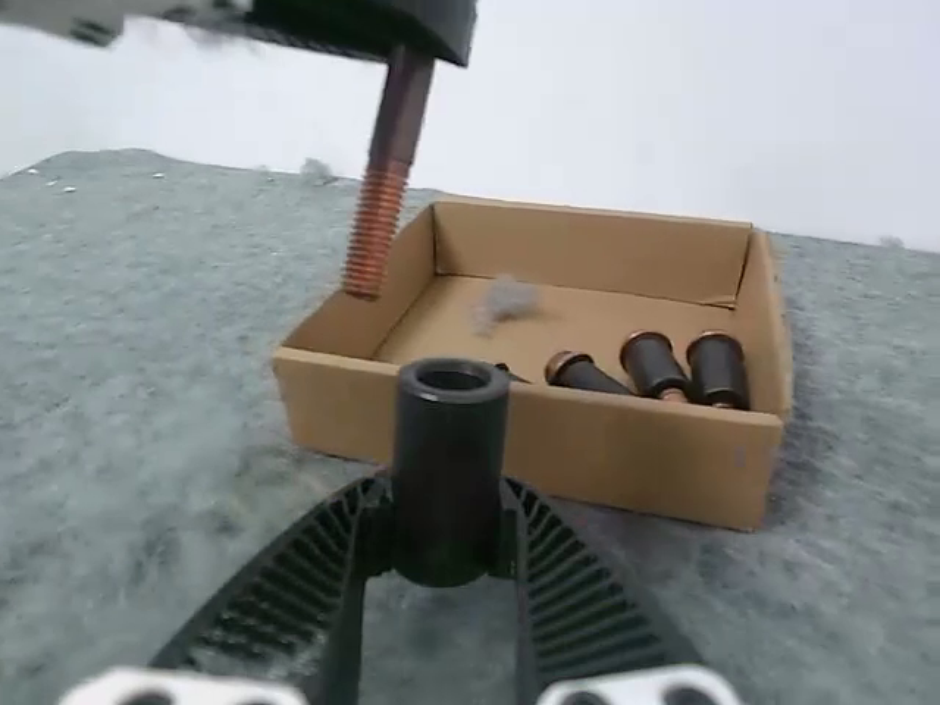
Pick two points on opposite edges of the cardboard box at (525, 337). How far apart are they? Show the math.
Real size ≈ 16.6 cm
Edge pixels: (327, 302), (790, 384)
Size in pixels = √((790 - 327)² + (384 - 302)²) = 470 px
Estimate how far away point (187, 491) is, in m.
0.222
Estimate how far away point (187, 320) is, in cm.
32.9
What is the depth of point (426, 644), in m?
0.172
